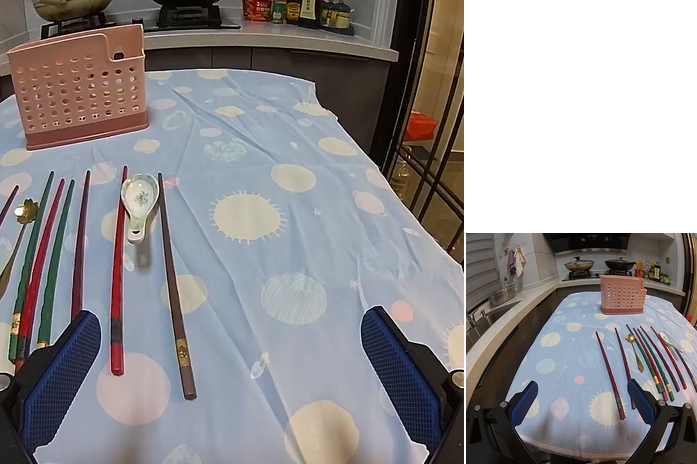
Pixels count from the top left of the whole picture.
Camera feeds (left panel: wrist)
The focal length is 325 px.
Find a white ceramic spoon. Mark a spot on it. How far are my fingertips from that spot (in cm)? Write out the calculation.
Where the fingertips would meet: pixel (235, 313), depth ≈ 12.9 cm
White ceramic spoon: pixel (140, 206), depth ≈ 29.7 cm
Forward = object depth - fingertip depth = 29.7 - 12.9 = 16.8 cm
Right of the fingertips ≈ -8.9 cm
Down from the fingertips ≈ -5.2 cm
Distance = √(forward² + right² + down²) = √(16.8² + (-8.9)² + (-5.2)²) = 19.7 cm
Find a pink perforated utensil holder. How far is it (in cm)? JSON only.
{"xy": [79, 89], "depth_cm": 36.4}
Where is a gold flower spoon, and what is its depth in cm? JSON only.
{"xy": [26, 212], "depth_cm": 27.7}
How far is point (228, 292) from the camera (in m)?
0.23
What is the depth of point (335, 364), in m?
0.19
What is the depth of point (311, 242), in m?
0.28
